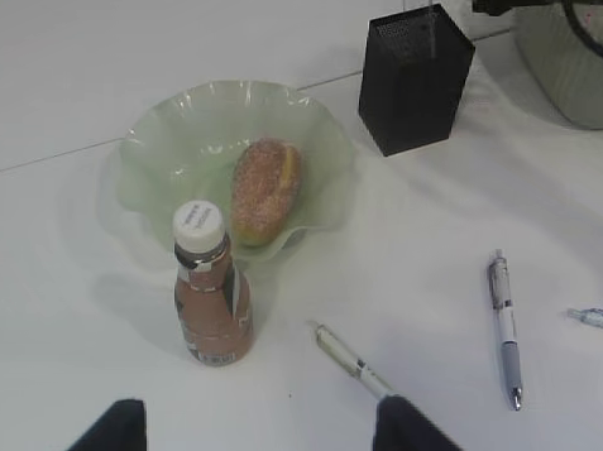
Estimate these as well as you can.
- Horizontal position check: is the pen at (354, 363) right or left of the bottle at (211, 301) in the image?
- right
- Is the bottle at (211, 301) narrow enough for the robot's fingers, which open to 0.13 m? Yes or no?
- yes
